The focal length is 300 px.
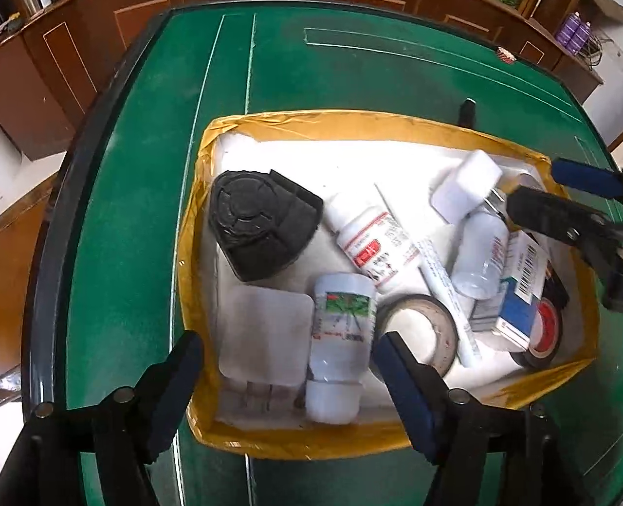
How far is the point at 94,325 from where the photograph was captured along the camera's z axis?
157mm

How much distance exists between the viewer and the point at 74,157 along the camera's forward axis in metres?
0.194

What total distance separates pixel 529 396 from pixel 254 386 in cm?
16.9

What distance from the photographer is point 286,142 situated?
195 mm

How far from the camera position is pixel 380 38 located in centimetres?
32.0

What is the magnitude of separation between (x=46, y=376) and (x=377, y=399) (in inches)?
8.67

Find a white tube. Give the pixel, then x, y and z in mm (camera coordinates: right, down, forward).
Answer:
(436, 275), at (82, 14, 184)

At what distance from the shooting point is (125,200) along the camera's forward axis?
0.633ft

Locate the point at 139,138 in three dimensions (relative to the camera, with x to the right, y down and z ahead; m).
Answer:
(-0.148, -0.101, 0.215)

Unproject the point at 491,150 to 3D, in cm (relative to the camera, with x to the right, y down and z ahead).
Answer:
(15.1, -8.5, 20.5)

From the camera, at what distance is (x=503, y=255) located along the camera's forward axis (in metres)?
0.168

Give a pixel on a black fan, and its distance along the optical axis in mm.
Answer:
[261, 226], 160 mm

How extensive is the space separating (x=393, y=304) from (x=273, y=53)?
28.8cm

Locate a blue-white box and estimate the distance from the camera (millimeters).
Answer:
(519, 289), 160 millimeters

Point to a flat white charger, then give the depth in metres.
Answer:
(266, 334), 0.146 metres

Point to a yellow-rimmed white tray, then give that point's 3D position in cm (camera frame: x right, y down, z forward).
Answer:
(344,121), at (2.3, -8.6, 18.2)

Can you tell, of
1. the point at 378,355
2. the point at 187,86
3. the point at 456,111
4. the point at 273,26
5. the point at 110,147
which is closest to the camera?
the point at 378,355

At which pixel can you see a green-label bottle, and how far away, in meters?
(338, 334), 0.143 meters

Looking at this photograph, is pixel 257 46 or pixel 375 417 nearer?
pixel 375 417

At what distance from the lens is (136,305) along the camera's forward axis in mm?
167

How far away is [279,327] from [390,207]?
114 mm

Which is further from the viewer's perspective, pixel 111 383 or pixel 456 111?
pixel 456 111

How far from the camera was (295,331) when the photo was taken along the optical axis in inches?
5.81
